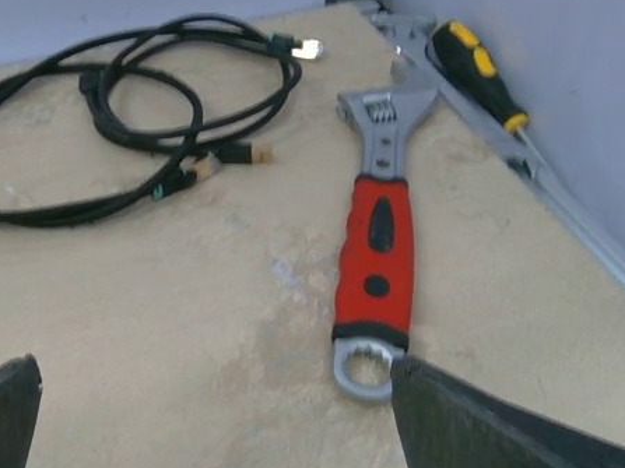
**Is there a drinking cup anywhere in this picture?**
No, there is no drinking cup in view.

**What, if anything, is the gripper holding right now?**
The gripper isn't holding anything; its jaws are open and empty.

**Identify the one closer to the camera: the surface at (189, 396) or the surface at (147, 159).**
surface at (189, 396)

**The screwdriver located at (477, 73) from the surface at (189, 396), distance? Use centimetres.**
32

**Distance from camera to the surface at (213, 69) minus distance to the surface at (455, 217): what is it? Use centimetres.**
9

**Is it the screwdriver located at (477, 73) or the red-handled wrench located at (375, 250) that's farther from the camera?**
screwdriver

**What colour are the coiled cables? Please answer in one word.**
Black

